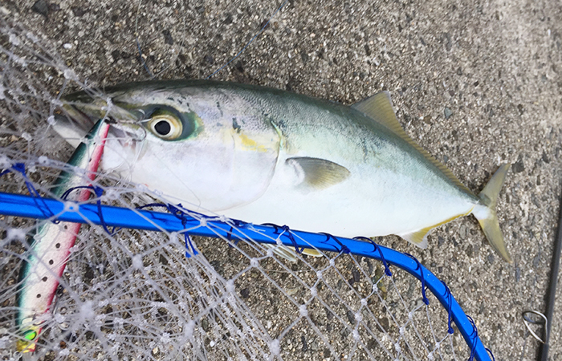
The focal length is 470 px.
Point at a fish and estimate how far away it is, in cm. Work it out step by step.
Pixel: (283, 157)
Endpoints: (64, 109), (494, 205)
Size in the image = √((494 − 64)² + (205 − 109)²) = 441 px
Physical size ≈ 35.3 cm
Depth = focal length × physical size / size in the image = 470 × 35.3 / 441 = 37.6 cm
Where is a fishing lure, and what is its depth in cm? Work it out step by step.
Pixel: (54, 245)
Endpoints: (18, 349), (101, 119)
Size in the image = √((101 − 18)² + (349 − 119)²) = 245 px
Physical size ≈ 16.8 cm
Depth = focal length × physical size / size in the image = 470 × 16.8 / 245 = 32.2 cm
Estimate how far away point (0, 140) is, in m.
0.390
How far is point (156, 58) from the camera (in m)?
0.451
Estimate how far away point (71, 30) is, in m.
0.423
